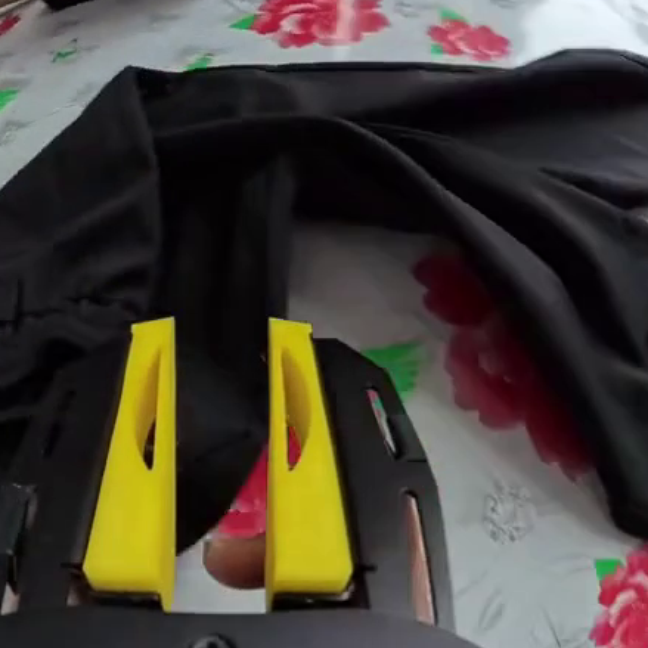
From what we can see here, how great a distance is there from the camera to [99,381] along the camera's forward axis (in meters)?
0.084

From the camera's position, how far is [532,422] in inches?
8.64

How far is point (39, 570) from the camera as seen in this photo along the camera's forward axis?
4.8 centimetres

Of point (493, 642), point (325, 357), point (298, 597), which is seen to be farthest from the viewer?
point (493, 642)

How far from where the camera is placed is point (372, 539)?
0.218 feet

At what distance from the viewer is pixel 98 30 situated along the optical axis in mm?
401

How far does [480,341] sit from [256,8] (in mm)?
412

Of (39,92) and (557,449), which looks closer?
(557,449)

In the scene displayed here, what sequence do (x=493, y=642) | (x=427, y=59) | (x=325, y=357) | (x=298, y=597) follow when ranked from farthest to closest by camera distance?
(x=427, y=59) > (x=493, y=642) > (x=325, y=357) > (x=298, y=597)

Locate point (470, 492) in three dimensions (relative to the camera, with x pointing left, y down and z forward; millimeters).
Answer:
(-81, 86, 208)

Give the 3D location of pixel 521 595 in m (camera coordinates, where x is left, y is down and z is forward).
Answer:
(-0.116, 0.138, 0.187)

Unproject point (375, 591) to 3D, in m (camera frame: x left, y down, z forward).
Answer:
(-0.011, 0.041, 0.058)

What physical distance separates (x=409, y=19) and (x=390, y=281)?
0.298 m

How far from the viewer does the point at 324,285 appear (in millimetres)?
251

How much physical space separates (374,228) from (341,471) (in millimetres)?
207

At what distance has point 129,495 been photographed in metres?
0.064

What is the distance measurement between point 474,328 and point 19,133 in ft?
1.530

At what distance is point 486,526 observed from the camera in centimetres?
20.2

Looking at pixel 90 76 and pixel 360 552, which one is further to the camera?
pixel 90 76

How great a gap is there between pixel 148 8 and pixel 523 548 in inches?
25.45

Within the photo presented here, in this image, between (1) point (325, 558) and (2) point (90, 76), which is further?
(2) point (90, 76)

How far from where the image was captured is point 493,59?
0.328 meters

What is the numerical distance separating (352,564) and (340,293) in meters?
0.195
